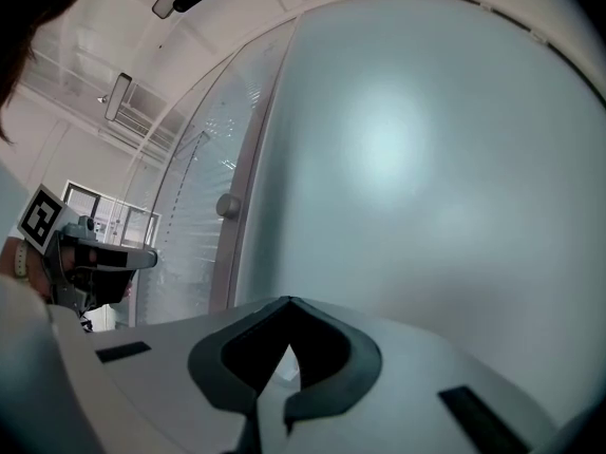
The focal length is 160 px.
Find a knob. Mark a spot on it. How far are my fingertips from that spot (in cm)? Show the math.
Where the fingertips would meet: at (282, 294), depth: about 10.7 cm
Knob: at (228, 205), depth: about 19.0 cm
Ahead = object depth - fingertip depth = 19.0 - 10.7 = 8.3 cm
Right of the fingertips: about -7.3 cm
Down from the fingertips: about -7.1 cm
Distance = sqrt(ahead^2 + right^2 + down^2) = sqrt(8.3^2 + (-7.3)^2 + (-7.1)^2) = 13.1 cm
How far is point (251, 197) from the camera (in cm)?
20.6
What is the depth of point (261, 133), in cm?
23.7
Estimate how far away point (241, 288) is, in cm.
18.4
